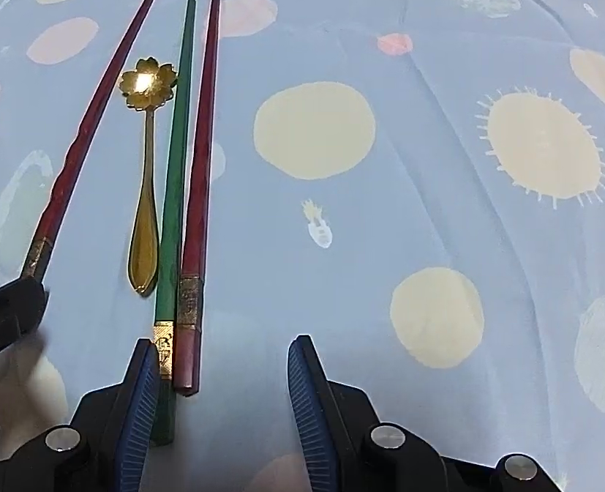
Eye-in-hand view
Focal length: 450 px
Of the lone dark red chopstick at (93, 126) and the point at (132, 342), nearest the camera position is the point at (132, 342).
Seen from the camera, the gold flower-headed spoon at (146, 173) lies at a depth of 0.178 meters.
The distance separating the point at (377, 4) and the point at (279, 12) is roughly 0.057 meters.
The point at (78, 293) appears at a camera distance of 0.153 meters.
